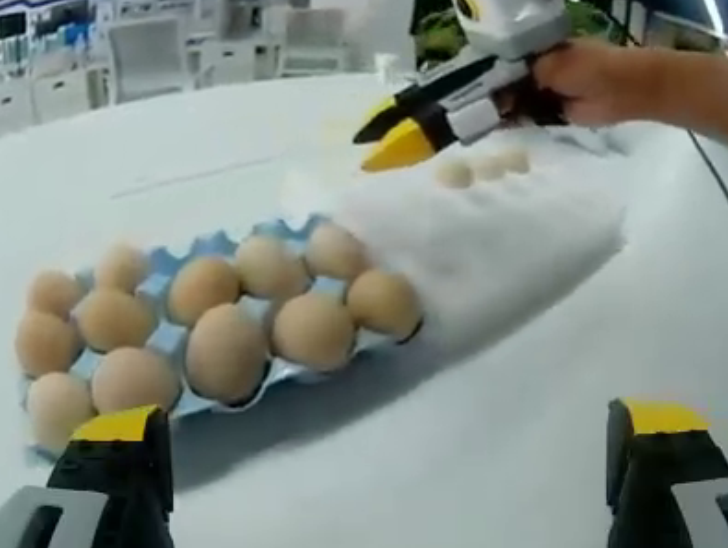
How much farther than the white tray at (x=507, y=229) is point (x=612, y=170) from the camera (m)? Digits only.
0.237
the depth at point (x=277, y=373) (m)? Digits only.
0.177
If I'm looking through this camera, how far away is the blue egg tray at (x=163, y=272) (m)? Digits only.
0.231
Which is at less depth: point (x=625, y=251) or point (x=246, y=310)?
point (x=246, y=310)
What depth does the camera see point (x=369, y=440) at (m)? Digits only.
0.188
